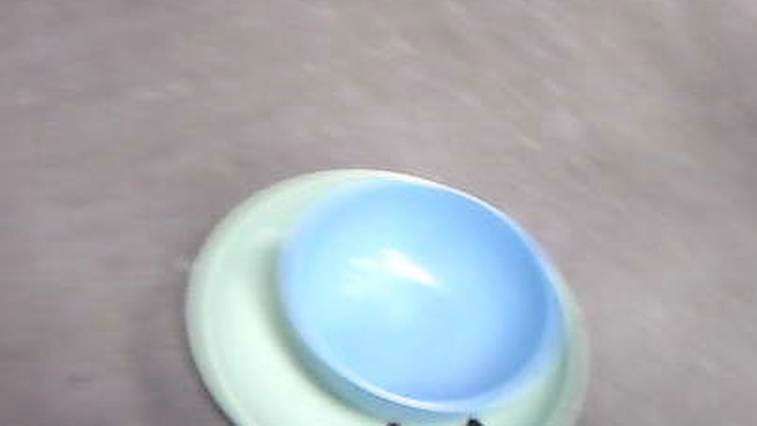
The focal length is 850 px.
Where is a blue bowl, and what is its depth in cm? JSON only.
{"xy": [417, 299], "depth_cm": 46.7}
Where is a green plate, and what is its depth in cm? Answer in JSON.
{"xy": [256, 378], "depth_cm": 41.3}
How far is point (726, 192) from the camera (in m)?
0.60
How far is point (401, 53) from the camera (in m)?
0.62
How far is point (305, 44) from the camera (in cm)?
60.2
